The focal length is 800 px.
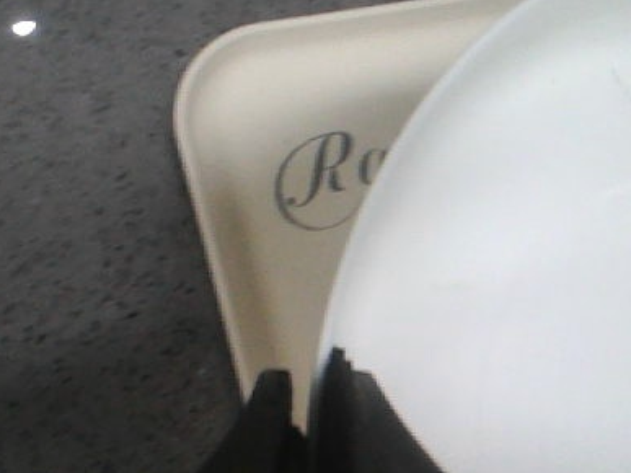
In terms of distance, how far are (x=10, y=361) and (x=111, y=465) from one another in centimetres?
4.1

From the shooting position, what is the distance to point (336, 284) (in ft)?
0.45

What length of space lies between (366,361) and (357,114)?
148 mm

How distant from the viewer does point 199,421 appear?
23.4 centimetres

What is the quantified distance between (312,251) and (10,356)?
9.4 centimetres

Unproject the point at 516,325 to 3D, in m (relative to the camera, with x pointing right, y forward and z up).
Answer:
(0.038, 0.150, -0.017)

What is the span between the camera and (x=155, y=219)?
0.25 m

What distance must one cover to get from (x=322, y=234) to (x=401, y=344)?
11.8 centimetres

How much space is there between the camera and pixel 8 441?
22.1 centimetres

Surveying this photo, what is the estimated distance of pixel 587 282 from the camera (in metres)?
0.15

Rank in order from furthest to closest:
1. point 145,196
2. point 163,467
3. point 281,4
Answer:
point 281,4 → point 145,196 → point 163,467

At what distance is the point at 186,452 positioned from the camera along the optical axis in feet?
0.76

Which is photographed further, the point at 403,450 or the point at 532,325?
the point at 532,325

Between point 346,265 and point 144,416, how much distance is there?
0.385 feet

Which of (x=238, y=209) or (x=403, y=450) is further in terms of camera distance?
(x=238, y=209)

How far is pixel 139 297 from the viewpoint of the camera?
0.790ft

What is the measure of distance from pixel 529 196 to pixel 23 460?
6.09 inches

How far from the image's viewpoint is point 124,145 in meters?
0.26

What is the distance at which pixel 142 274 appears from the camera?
0.24 metres

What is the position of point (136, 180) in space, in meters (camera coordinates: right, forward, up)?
(-0.056, 0.252, 0.018)

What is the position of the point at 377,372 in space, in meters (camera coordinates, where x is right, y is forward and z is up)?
(0.011, 0.141, -0.024)

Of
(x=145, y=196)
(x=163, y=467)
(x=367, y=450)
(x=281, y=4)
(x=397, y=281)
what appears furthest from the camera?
(x=281, y=4)
